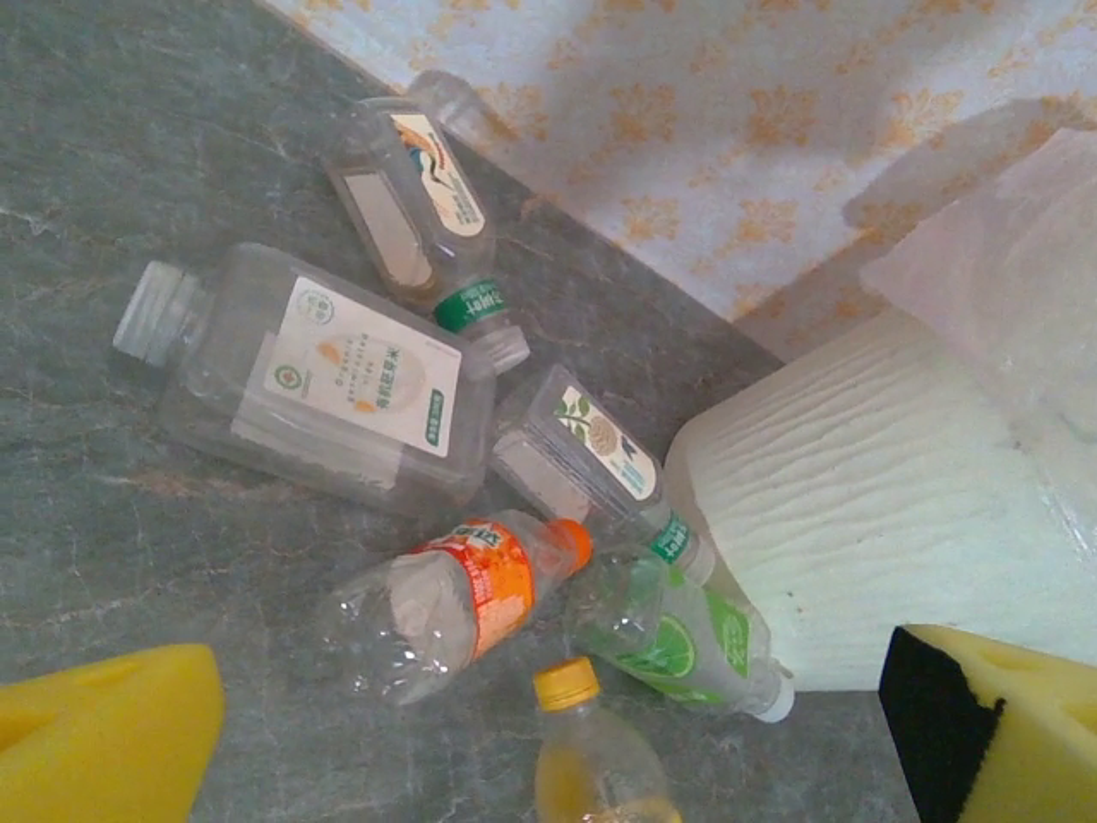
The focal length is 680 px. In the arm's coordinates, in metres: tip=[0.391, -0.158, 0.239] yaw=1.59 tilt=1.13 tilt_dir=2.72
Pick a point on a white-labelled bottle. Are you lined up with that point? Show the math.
White-labelled bottle: at (561, 450)
Spot straight below the gripper: (144, 742)
Error right in the image ≈ 0.155 m
Error up in the image ≈ 0.145 m
Image right, in the arm's axes = (cos(yaw), sin(yaw)) = (cos(1.59), sin(1.59)) = (-0.019, 1.000)
Image up, in the arm's axes = (-sin(yaw), cos(yaw)) = (-1.000, -0.019)
Move = error right × image right + error up × image up = 0.155 × (-0.019, 1.000) + 0.145 × (-1.000, -0.019) = (-0.148, 0.152) m
Goal = tip + move = (0.391, -0.158) + (-0.148, 0.152) = (0.243, -0.006) m
Distance to move = √((-0.148)² + 0.152²) = 0.212 m
Lined up (within 0.02 m)? 0.212 ≥ 0.02, so no
